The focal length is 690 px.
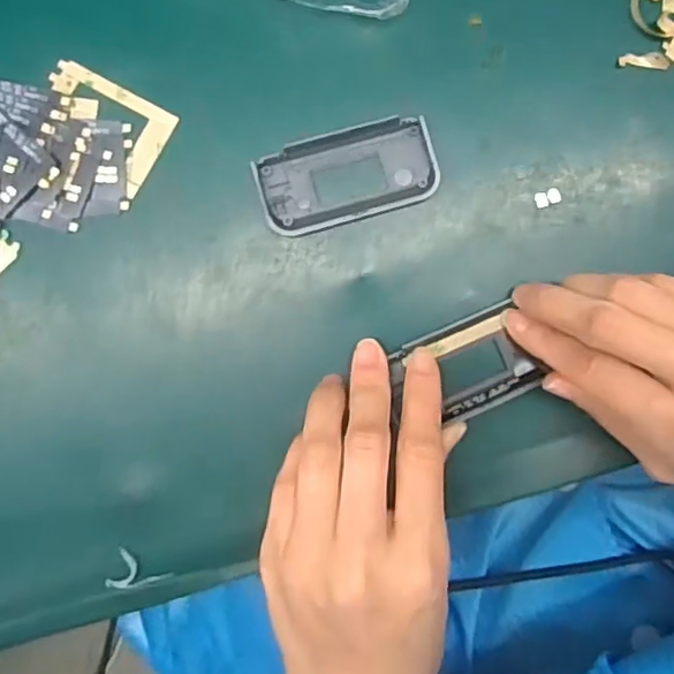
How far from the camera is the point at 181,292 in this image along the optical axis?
300mm

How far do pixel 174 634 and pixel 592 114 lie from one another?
0.426m

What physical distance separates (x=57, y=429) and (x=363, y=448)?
131 millimetres

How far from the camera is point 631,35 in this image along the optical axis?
0.284 meters

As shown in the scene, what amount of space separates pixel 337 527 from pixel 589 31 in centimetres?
23.6

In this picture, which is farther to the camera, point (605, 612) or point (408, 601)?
point (605, 612)

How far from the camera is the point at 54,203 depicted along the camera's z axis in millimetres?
298

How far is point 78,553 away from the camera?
307mm

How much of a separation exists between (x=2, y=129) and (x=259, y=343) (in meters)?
0.138

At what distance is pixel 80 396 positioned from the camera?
0.996ft

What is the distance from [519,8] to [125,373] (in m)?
0.235

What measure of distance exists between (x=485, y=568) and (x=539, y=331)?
0.613 feet

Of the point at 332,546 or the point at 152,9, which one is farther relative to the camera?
the point at 152,9

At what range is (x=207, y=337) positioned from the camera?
301 mm

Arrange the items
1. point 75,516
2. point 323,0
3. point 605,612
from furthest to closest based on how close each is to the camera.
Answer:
point 605,612 > point 75,516 > point 323,0

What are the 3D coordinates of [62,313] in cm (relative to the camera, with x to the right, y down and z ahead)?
(-11.1, -1.3, 30.4)

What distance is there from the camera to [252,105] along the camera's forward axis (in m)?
0.294

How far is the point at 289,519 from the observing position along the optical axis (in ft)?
0.879

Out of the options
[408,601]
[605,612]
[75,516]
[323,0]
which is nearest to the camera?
[408,601]

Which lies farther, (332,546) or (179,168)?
(179,168)

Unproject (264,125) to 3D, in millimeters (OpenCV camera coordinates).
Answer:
(-30, -94, 295)

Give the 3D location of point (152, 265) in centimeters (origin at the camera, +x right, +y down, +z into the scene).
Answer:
(-7.5, -3.3, 30.0)

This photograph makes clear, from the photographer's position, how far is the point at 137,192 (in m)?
0.299
